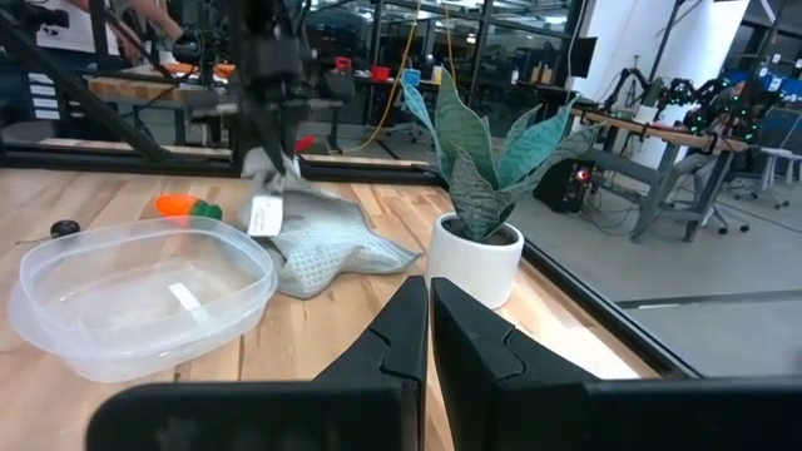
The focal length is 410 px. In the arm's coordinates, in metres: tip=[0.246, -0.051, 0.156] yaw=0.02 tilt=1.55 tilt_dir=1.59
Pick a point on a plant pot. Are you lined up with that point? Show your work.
Plant pot: at (480, 264)
Spot straight below the gripper: below the picture
Error right in the picture ≈ 0.091 m
Error up in the picture ≈ 0.274 m
Picture right, in the arm's axes = (cos(yaw), sin(yaw)) = (cos(0.02), sin(0.02)) = (1.000, 0.020)
Picture up, in the arm's axes = (-sin(yaw), cos(yaw)) = (-0.020, 1.000)
Move = error right * picture right + error up * picture up = 0.091 * (1.000, 0.020) + 0.274 * (-0.020, 1.000) = (0.086, 0.276) m
Target = tip + move = (0.246, -0.051) + (0.086, 0.276) = (0.332, 0.225) m
Distance to move = sqrt(0.086^2 + 0.276^2) = 0.289 m
Lined up (within 0.02 m)? 0.289 >= 0.02, so no
